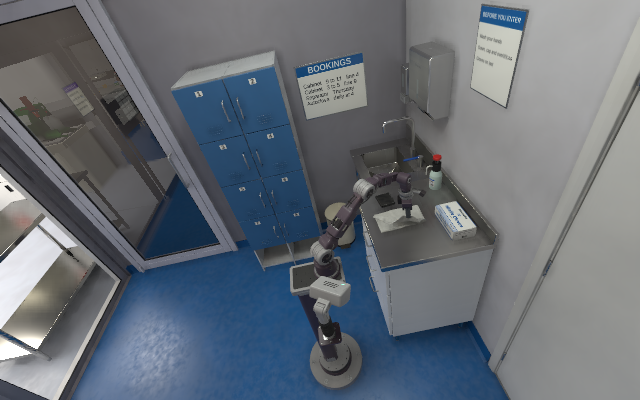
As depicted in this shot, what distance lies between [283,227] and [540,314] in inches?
67.34

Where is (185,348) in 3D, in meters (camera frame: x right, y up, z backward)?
(-1.065, -1.176, -2.258)

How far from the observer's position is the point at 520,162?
111.0 centimetres

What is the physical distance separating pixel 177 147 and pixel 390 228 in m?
1.73

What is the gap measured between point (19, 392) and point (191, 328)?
104.3 centimetres

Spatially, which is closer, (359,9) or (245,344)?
(359,9)

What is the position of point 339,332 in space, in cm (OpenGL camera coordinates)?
(5.5, -37.1, -79.9)

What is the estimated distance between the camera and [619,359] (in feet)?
2.88

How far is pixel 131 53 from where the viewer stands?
1.83 meters

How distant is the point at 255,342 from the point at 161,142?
1693 millimetres

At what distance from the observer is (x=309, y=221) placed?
2.35m

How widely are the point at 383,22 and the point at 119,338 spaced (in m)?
3.23

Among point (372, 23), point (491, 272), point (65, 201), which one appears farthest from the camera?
point (65, 201)

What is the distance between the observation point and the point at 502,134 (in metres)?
1.18

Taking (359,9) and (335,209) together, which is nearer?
(359,9)

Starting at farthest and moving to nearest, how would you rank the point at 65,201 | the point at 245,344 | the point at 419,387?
the point at 65,201
the point at 245,344
the point at 419,387

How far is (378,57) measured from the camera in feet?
6.61

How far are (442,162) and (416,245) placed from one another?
2.125 ft

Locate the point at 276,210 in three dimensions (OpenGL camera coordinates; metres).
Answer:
(-0.342, -0.083, -2.242)

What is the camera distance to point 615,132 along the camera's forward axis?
74.0 cm

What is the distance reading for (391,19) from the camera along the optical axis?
1.88m

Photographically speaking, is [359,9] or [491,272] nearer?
[491,272]

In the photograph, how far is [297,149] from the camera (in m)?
1.96
